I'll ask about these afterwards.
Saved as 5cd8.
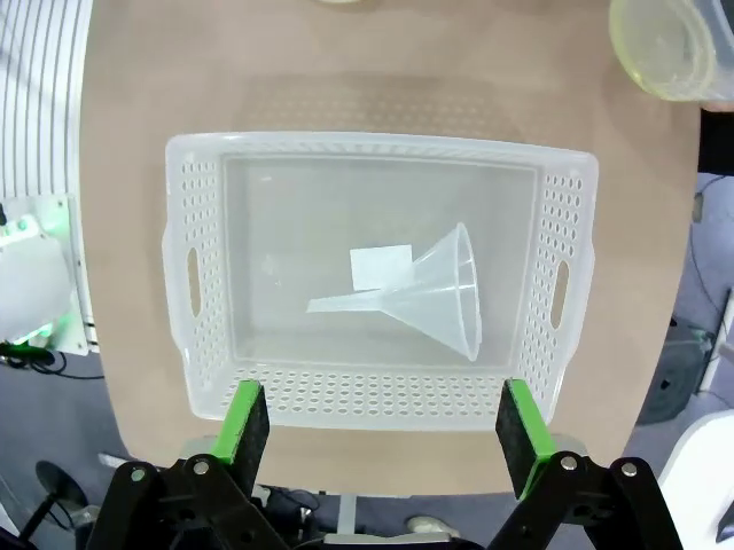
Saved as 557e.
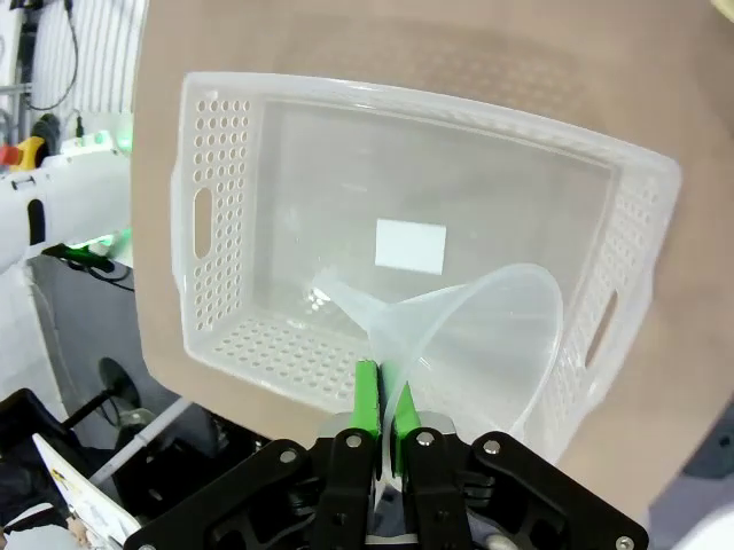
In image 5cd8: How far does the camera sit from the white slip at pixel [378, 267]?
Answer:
34.3 cm
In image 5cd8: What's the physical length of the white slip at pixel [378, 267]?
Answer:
4.8 cm
